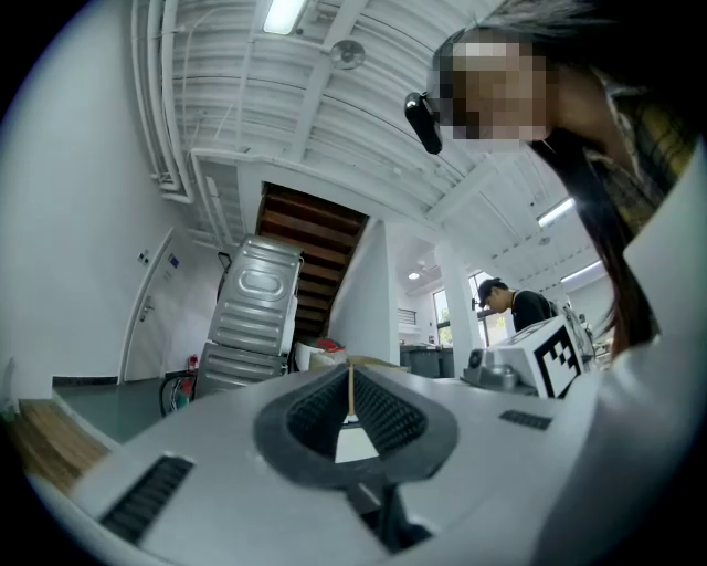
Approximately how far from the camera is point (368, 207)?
5.436 feet

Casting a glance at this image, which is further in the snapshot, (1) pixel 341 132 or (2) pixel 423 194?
(2) pixel 423 194

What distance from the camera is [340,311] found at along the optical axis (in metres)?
2.443

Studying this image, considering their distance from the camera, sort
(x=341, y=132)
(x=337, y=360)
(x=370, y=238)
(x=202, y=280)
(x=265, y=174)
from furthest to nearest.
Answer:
1. (x=202, y=280)
2. (x=370, y=238)
3. (x=265, y=174)
4. (x=341, y=132)
5. (x=337, y=360)

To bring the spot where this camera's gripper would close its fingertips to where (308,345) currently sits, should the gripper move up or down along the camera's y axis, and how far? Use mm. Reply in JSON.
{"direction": "down", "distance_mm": 605}

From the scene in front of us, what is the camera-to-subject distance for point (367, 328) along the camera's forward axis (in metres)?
1.619

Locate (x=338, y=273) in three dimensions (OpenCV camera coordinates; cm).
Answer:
(-21.5, -13.4, 235.1)

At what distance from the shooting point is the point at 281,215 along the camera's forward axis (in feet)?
5.864

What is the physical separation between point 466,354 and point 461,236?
1708mm

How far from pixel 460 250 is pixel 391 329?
149.6 centimetres

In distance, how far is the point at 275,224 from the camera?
1773mm

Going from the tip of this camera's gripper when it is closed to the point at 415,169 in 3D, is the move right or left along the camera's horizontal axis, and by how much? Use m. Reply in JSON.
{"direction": "right", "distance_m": 0.629}

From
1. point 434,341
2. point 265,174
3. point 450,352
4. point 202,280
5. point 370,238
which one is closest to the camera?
point 265,174

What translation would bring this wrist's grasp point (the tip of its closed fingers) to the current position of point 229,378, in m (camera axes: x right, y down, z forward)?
(-0.734, 0.505, 0.648)

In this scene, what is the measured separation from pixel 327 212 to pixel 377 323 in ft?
4.328

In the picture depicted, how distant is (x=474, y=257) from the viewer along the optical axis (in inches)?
92.73

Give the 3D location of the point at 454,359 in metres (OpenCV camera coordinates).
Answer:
(1.042, 0.795, 1.478)

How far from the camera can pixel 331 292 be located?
97.31 inches

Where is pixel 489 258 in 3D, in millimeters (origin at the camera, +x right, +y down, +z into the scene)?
(2578, -472, 2619)

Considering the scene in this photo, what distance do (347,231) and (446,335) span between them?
17.181 feet

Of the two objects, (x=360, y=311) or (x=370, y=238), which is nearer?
(x=360, y=311)

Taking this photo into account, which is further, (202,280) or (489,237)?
(202,280)

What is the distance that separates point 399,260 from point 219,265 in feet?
12.899

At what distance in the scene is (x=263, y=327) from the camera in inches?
37.85

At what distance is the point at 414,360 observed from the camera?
4.642ft

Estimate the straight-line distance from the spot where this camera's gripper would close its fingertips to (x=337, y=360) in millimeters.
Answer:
1045

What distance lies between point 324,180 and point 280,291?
108.2 centimetres
